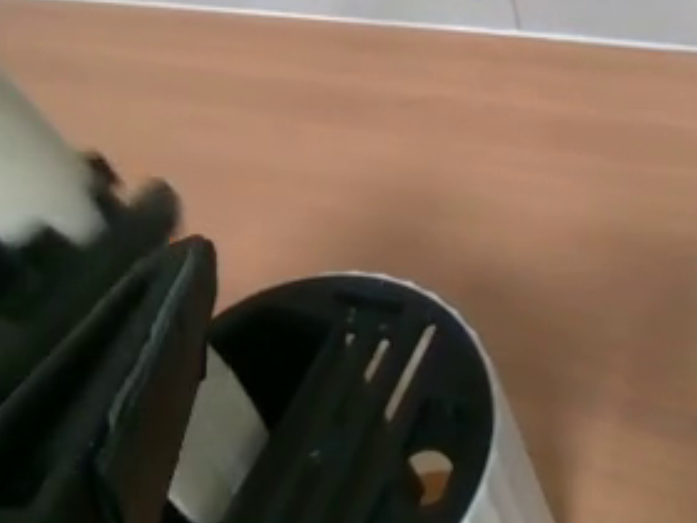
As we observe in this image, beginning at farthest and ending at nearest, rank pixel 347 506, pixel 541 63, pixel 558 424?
pixel 541 63 > pixel 558 424 > pixel 347 506

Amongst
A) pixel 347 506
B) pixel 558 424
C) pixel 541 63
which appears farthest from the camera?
pixel 541 63

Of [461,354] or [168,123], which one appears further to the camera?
[168,123]

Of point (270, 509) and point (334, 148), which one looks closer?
point (270, 509)

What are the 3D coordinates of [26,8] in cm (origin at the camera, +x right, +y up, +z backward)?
(-37.3, 29.7, -103.1)

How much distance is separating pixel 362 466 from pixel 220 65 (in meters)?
0.619

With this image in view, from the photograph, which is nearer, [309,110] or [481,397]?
[481,397]

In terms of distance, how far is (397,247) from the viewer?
2.074ft

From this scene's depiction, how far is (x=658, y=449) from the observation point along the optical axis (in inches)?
17.99

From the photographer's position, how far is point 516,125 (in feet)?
2.109

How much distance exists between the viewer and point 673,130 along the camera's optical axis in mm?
579

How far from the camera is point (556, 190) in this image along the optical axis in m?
0.595

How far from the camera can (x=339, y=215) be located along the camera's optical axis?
67.7 centimetres

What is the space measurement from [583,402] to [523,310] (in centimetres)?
8.5

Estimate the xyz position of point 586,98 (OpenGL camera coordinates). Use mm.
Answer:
(188, 129, -627)

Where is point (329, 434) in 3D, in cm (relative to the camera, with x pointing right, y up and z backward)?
(-0.6, -6.3, -29.7)

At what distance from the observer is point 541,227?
58.5 centimetres

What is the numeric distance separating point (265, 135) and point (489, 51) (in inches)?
8.44

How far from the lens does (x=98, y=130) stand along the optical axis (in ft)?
2.790

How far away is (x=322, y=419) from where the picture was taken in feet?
0.990

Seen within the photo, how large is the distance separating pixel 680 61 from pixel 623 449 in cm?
32.1

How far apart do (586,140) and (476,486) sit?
400 mm

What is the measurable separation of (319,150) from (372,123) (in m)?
0.051
